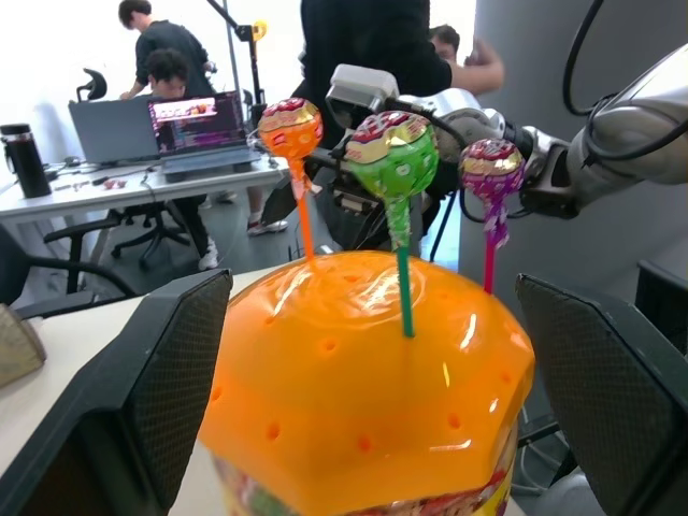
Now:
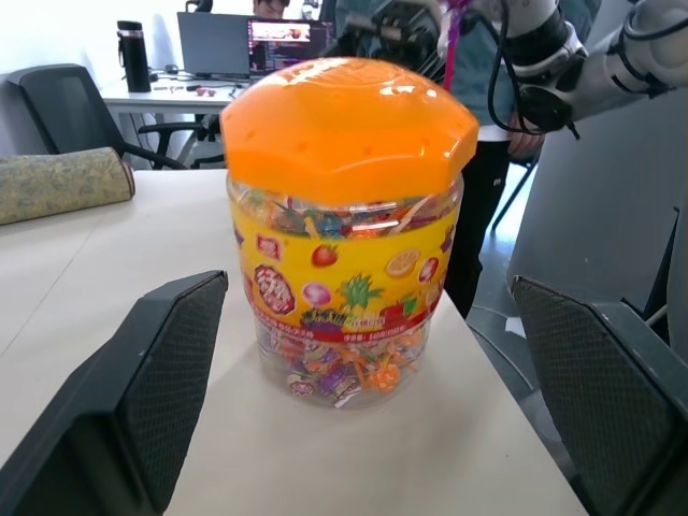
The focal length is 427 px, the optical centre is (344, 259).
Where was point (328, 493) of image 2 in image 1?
out of view
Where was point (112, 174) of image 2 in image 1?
[10, 343]
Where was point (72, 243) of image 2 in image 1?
out of view
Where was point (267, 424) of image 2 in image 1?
out of view
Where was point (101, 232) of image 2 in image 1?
[6, 429]
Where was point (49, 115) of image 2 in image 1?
out of view
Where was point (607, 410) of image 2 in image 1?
on the gripper
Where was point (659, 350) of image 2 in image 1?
on the gripper
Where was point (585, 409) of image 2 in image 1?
on the gripper
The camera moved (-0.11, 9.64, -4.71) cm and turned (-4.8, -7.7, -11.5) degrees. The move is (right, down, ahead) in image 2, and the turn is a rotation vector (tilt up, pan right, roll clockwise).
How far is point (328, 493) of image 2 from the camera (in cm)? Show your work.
In image 1: out of view, so can't triangulate
Depth ≈ 23.6 cm
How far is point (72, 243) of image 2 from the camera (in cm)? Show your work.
In image 1: out of view, so can't triangulate
Depth ≈ 46.8 cm
